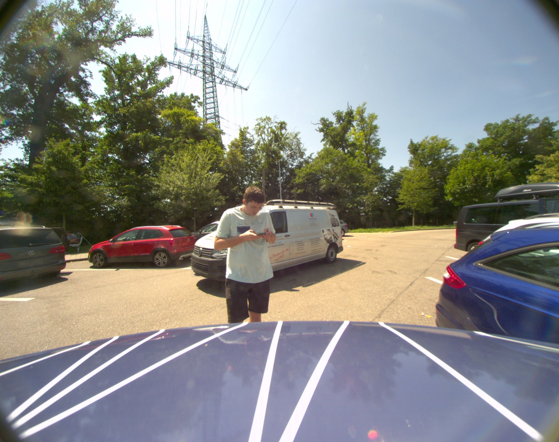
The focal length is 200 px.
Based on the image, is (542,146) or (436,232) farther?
(542,146)

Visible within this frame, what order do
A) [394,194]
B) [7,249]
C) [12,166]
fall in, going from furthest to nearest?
[394,194] → [12,166] → [7,249]

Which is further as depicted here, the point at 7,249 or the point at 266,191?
the point at 266,191

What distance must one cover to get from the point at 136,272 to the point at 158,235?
5.07 feet

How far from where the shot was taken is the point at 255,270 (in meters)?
1.87

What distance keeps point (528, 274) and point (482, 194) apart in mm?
32525

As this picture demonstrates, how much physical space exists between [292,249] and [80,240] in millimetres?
12583

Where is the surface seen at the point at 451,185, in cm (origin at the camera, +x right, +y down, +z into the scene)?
(2265, -501, 2594)

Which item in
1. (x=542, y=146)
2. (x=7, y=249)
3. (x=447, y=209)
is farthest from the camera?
(x=542, y=146)

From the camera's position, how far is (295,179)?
2825 cm

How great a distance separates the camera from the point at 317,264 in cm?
735

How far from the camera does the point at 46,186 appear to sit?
11.5 m

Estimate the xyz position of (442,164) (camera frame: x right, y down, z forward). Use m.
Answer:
(30.64, -11.02, 37.14)

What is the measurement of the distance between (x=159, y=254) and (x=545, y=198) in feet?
38.3

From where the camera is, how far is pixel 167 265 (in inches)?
267

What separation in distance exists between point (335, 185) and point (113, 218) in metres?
25.5

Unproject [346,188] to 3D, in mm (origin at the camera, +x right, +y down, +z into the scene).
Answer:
(8850, -4626, 26413)

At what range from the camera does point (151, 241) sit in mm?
6918

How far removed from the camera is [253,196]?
25.0 meters

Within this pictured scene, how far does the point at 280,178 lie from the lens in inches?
1185

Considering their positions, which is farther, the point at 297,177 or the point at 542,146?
the point at 542,146

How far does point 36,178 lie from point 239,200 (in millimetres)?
14896

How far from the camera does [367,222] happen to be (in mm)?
32271
